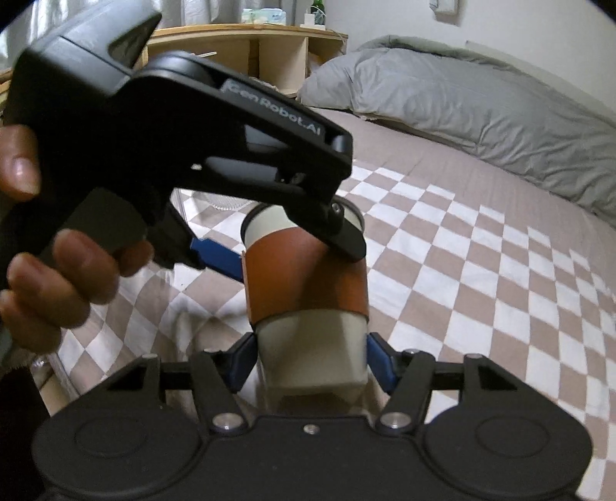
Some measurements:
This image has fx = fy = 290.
Of the grey duvet at (462, 100) and the wooden shelf at (246, 50), which one is farther from the camera? Reply in plain English.

Looks like the wooden shelf.

Of the spot at (452, 197) and the spot at (337, 227), which one is farther from the camera? Reply in plain English.

Looks like the spot at (452, 197).

Let me know the depth of the spot at (318, 355). Reply in plain English.

11.5 centimeters from the camera.

what depth is the spot at (286, 280) at
Reply in plain English.

Close to 12.4 centimeters.

how far apart the grey duvet at (462, 100) and the wooden shelf at (246, 50)
Reply in plain English.

That's roughly 89.0 centimeters.

